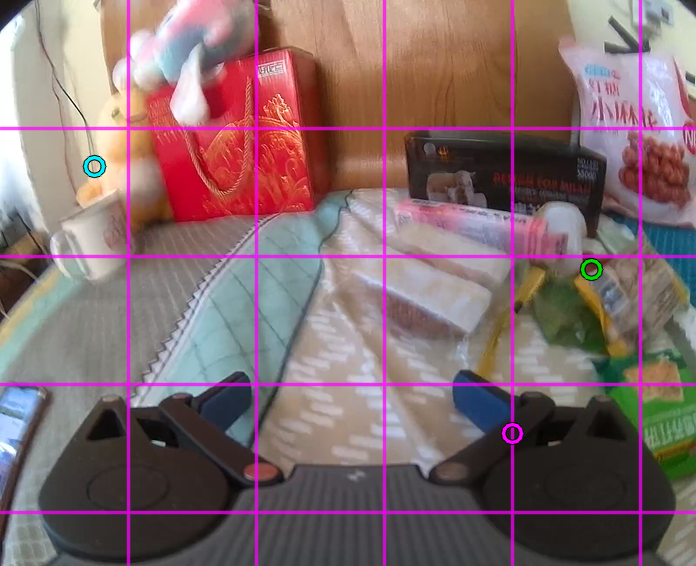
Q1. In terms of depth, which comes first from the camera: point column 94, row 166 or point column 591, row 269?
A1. Point column 591, row 269.

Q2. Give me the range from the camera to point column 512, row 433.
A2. 70 millimetres.

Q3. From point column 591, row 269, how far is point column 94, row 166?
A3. 628 millimetres.

